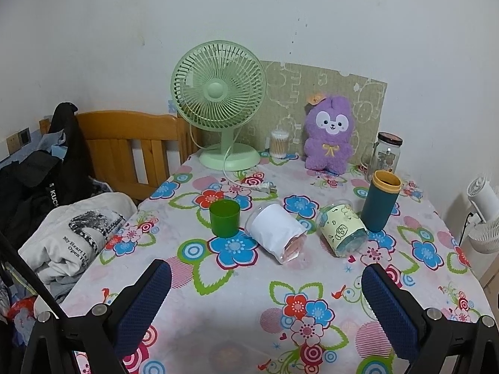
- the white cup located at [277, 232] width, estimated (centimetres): 6.3
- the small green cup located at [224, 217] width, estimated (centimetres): 4.7
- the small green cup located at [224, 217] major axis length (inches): 2.7
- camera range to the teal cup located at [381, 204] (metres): 0.378
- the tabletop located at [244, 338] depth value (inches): 9.0
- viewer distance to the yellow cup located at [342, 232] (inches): 13.0
